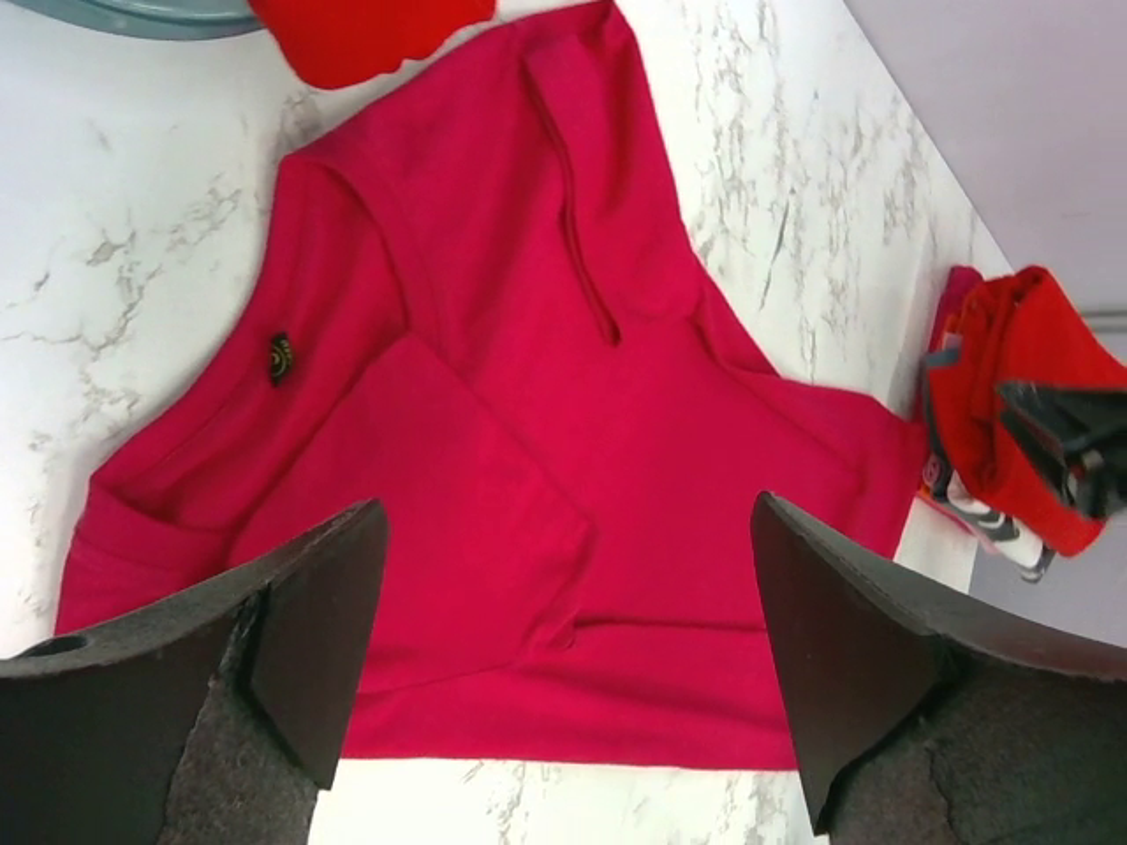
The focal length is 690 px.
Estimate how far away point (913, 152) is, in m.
0.642
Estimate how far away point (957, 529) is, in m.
0.772
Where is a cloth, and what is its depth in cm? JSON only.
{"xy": [525, 370], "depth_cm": 36.2}
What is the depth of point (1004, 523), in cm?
61.8
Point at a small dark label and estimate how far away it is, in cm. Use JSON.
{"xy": [279, 344], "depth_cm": 27.2}
